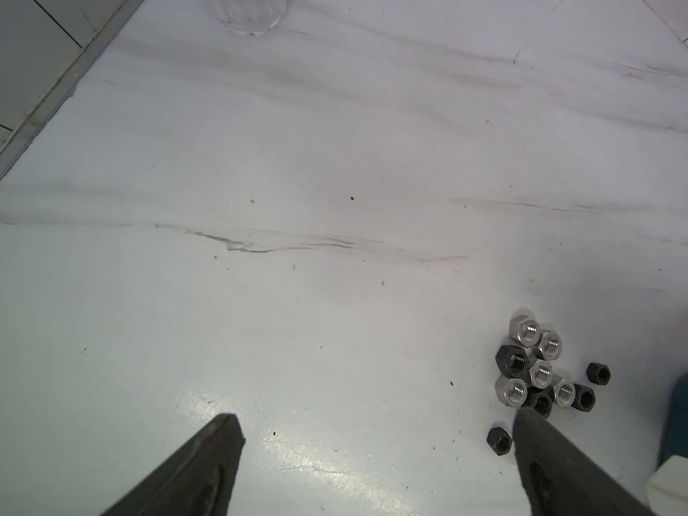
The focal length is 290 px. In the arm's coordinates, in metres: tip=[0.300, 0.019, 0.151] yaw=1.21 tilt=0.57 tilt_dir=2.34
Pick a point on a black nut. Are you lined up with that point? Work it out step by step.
Black nut: pixel (498, 439)
Spot straight below the gripper: (319, 335)
Gap right in the picture: about 0.154 m
Gap up in the picture: about -0.091 m
Picture right, in the arm's axes = (cos(yaw), sin(yaw)) = (cos(1.21), sin(1.21)) = (0.353, 0.936)
Picture up, in the arm's axes = (-sin(yaw), cos(yaw)) = (-0.936, 0.353)
Move = gap right * picture right + gap up * picture up = 0.154 * (0.353, 0.936) + (-0.091) * (-0.936, 0.353) = (0.140, 0.112) m
Target = tip + move = (0.300, 0.019) + (0.140, 0.112) = (0.440, 0.131) m
Length of the move = sqrt(0.140^2 + 0.112^2) = 0.179 m
Lined up (within 0.02 m)? 0.179 >= 0.02, so no
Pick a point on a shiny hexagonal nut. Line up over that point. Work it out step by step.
Shiny hexagonal nut: pixel (524, 328)
Spot straight below the gripper: (319, 335)
Gap right in the picture: about 0.186 m
Gap up in the picture: about -0.003 m
Picture right, in the arm's axes = (cos(yaw), sin(yaw)) = (cos(1.21), sin(1.21)) = (0.353, 0.936)
Picture up, in the arm's axes = (-sin(yaw), cos(yaw)) = (-0.936, 0.353)
Move = gap right * picture right + gap up * picture up = 0.186 * (0.353, 0.936) + (-0.003) * (-0.936, 0.353) = (0.068, 0.173) m
Target = tip + move = (0.300, 0.019) + (0.068, 0.173) = (0.368, 0.192) m
Length of the move = sqrt(0.068^2 + 0.173^2) = 0.186 m
Lined up to begin with (within 0.02 m)? 0.186 >= 0.02, so no
